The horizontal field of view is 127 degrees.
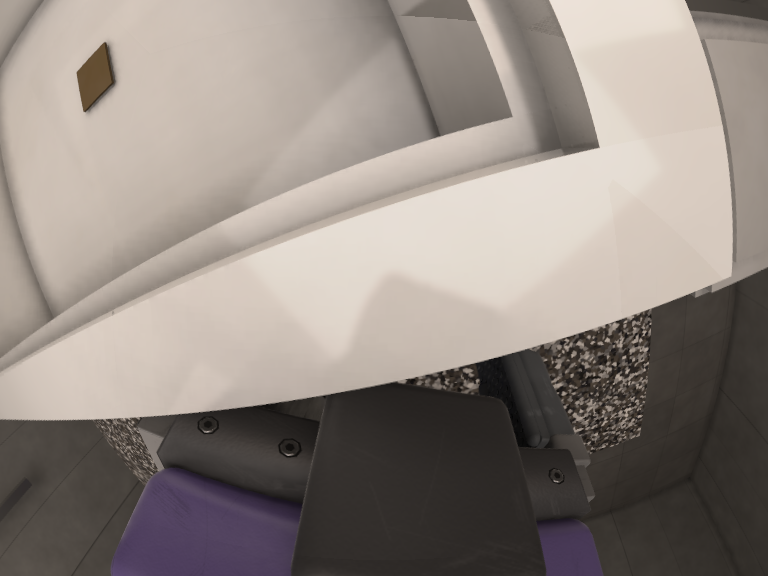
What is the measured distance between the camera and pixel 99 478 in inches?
41.24

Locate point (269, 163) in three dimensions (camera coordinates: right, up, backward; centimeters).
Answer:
(-8.1, 8.8, -22.4)

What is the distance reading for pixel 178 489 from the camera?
46mm

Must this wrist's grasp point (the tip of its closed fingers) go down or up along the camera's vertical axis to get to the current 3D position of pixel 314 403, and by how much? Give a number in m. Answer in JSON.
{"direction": "down", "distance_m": 0.030}

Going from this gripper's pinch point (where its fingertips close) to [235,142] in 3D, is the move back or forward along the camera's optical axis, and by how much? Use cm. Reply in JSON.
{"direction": "forward", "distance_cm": 6.3}

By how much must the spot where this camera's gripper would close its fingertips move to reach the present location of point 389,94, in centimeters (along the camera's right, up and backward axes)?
(0.3, 13.5, -4.1)

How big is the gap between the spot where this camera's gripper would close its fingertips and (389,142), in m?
0.118

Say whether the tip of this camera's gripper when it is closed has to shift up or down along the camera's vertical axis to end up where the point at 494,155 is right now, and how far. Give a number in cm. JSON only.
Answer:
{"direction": "up", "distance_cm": 2.9}

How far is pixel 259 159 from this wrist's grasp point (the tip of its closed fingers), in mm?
151

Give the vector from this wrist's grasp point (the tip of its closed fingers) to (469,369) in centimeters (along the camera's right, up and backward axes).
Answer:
(7.6, -6.2, -14.2)

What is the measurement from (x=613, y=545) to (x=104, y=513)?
278.9cm

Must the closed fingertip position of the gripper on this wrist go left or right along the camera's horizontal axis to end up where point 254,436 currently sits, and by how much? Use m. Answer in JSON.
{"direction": "left", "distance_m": 0.027}

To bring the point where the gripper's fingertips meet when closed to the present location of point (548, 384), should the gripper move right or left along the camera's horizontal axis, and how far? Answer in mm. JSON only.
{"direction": "right", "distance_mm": 58}

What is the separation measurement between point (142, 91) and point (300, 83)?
150 mm

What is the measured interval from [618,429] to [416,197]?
16.43 inches

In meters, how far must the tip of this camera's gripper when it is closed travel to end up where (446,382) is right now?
0.177

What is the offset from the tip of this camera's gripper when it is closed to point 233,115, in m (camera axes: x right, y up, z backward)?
(-0.110, 0.136, -0.055)

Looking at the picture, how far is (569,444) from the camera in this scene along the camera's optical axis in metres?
0.086

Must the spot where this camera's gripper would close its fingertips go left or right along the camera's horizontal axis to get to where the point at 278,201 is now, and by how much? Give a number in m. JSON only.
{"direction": "left", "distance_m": 0.017}

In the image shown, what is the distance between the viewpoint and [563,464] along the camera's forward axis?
0.229 ft
